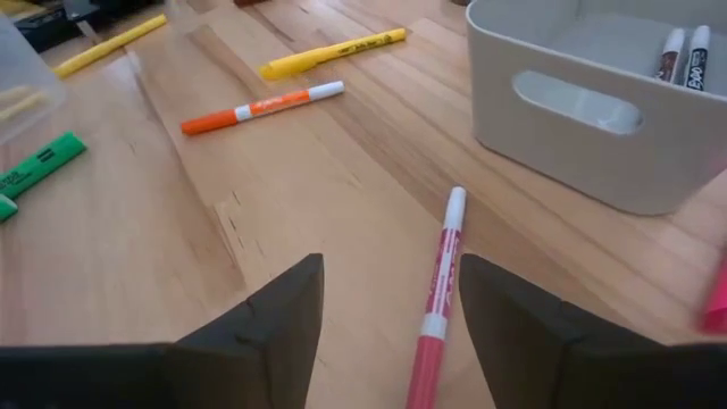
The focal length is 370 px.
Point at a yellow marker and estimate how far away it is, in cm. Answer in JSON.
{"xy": [299, 63], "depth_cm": 32.4}
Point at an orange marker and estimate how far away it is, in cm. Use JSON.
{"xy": [220, 119], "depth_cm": 29.6}
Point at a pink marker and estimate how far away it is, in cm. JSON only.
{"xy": [429, 345], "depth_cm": 16.5}
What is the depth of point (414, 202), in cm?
22.5
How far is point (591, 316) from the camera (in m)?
0.07
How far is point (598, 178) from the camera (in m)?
0.19
